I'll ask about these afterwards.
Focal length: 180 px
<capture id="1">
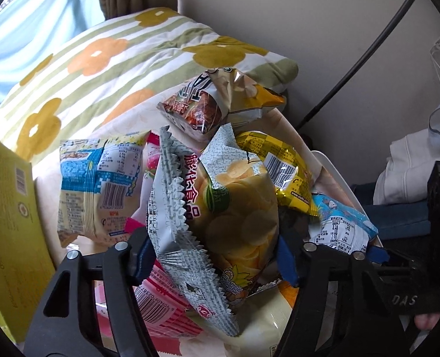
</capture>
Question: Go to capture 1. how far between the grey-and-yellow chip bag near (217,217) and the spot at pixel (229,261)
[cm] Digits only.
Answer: 2.4

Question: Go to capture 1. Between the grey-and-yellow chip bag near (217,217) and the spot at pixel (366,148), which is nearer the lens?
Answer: grey-and-yellow chip bag near (217,217)

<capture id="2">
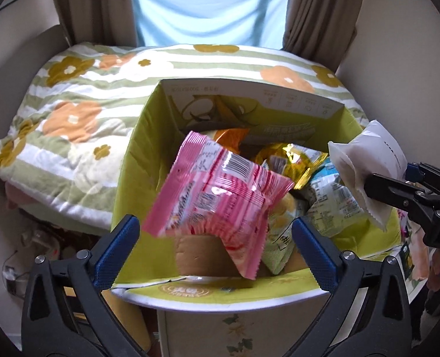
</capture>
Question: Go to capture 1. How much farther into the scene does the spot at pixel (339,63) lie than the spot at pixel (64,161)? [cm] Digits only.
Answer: 28.3

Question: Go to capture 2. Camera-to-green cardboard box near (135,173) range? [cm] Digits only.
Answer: 15.6

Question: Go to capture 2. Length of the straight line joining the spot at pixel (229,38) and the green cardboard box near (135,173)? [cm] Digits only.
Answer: 138.0

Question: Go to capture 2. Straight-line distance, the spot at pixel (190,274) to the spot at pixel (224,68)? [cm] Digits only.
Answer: 85.1

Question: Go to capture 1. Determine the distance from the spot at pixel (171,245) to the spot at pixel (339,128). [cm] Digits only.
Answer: 74.0

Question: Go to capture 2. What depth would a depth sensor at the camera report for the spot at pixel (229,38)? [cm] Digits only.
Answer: 104.9

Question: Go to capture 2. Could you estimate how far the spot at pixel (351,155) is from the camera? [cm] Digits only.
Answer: 10.4

